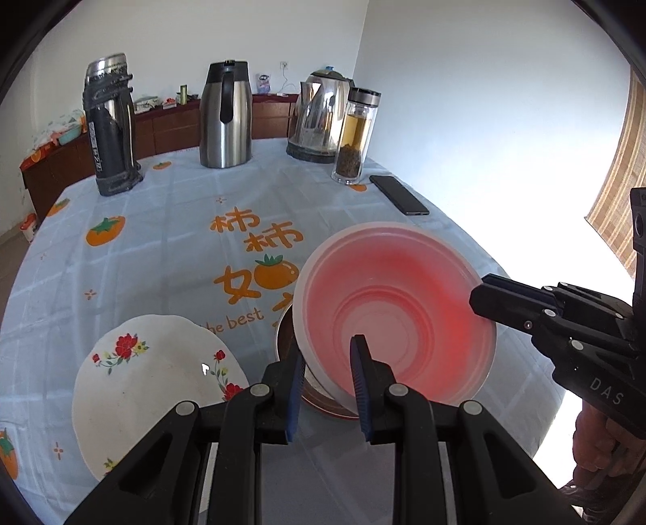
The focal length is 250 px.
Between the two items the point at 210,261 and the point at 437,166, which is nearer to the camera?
the point at 210,261

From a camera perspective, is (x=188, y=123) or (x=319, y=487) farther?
(x=188, y=123)

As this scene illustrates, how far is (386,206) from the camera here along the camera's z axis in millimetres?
475

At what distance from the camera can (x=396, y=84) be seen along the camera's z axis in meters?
1.606

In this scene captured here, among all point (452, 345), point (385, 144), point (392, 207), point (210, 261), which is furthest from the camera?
point (385, 144)

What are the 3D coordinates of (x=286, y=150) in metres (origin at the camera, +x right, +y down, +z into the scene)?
(-0.110, -0.353, 0.615)

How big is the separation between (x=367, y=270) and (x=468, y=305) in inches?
2.77

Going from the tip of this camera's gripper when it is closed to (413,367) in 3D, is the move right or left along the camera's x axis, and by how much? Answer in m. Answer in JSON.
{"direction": "right", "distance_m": 0.059}

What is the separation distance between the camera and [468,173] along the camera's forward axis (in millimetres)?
1343

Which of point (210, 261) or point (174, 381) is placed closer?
point (174, 381)

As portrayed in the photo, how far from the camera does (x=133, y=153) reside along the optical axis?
361mm

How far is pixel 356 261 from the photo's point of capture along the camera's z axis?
157mm

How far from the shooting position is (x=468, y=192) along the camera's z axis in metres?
1.394

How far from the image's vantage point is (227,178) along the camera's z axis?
46.1 centimetres

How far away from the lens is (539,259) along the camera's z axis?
1037 mm

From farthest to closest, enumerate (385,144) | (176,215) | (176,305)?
(385,144) → (176,215) → (176,305)

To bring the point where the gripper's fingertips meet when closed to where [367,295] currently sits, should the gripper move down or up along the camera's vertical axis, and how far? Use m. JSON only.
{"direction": "up", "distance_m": 0.023}

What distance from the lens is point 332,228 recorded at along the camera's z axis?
0.390 metres

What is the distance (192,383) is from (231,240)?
21.1 cm

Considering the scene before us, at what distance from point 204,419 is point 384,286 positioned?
0.452 feet

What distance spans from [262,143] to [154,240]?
48.1 centimetres

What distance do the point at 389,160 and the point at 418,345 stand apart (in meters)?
2.219

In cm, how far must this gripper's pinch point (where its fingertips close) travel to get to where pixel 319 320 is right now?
1.7

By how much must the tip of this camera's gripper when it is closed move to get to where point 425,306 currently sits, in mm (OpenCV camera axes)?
(69, -16, 31)

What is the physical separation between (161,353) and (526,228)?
163.2 centimetres

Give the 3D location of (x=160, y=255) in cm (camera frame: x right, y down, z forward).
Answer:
(-23.2, -3.3, 29.2)

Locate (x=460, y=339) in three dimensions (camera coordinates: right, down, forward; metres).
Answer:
(0.084, 0.038, 0.136)
